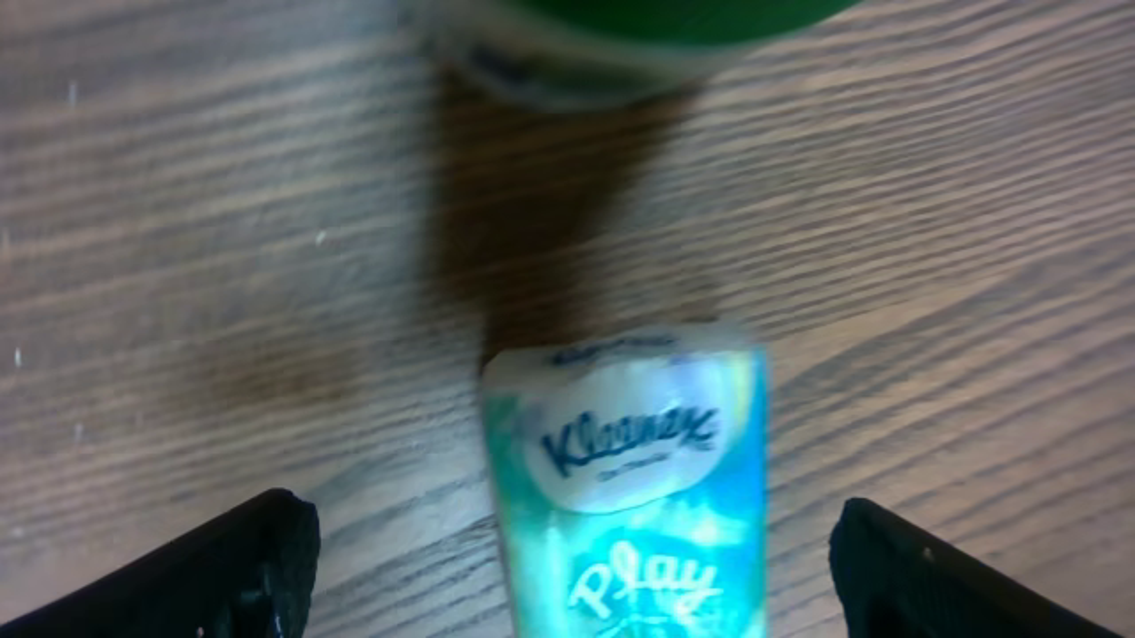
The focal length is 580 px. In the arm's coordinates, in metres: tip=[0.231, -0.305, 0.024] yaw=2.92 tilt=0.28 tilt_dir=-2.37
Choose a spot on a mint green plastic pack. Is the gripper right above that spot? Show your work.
Mint green plastic pack: pixel (628, 415)
Spot straight below the gripper: (558, 506)
Error right in the picture ≈ 0.012 m
Error up in the picture ≈ 0.017 m
Picture right, in the arm's axes = (cos(yaw), sin(yaw)) = (cos(2.92), sin(2.92)) = (-0.976, 0.220)
Picture up, in the arm's axes = (-sin(yaw), cos(yaw)) = (-0.220, -0.976)
Move = error right × picture right + error up × picture up = 0.012 × (-0.976, 0.220) + 0.017 × (-0.220, -0.976) = (-0.015, -0.014) m
New position = tip + move = (0.231, -0.305) + (-0.015, -0.014) = (0.216, -0.319) m
Distance to move = √((-0.015)² + (-0.014)²) = 0.021 m
Lined up (within 0.02 m)? 0.021 ≥ 0.02, so no
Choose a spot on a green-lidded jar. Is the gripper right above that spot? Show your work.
Green-lidded jar: pixel (564, 54)
Spot straight below the gripper: (558, 506)
Error right in the picture ≈ 0.004 m
Error up in the picture ≈ 0.079 m
Picture right, in the arm's axes = (cos(yaw), sin(yaw)) = (cos(2.92), sin(2.92)) = (-0.976, 0.220)
Picture up, in the arm's axes = (-sin(yaw), cos(yaw)) = (-0.220, -0.976)
Move = error right × picture right + error up × picture up = 0.004 × (-0.976, 0.220) + 0.079 × (-0.220, -0.976) = (-0.021, -0.076) m
New position = tip + move = (0.231, -0.305) + (-0.021, -0.076) = (0.210, -0.381) m
Distance to move = √((-0.021)² + (-0.076)²) = 0.079 m
Lined up (within 0.02 m)? 0.079 ≥ 0.02, so no
